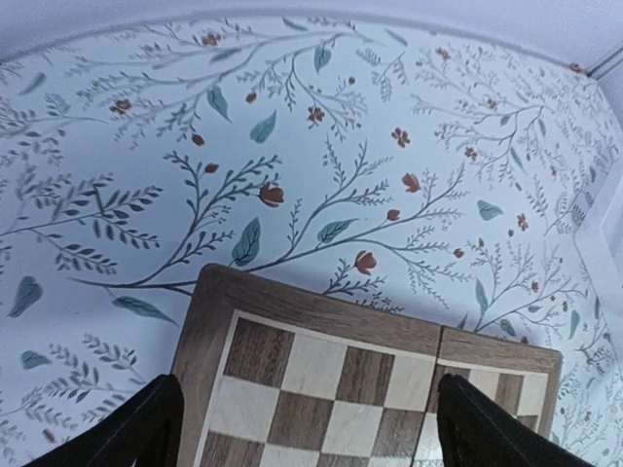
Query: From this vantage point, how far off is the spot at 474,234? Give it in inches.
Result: Approximately 9.6 in.
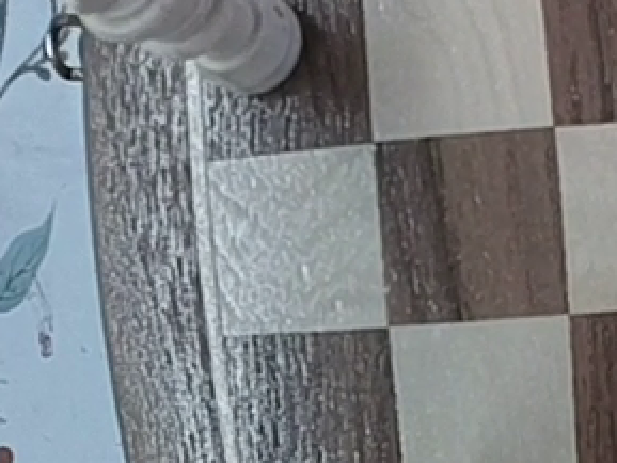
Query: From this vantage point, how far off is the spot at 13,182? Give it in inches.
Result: Approximately 6.6 in.
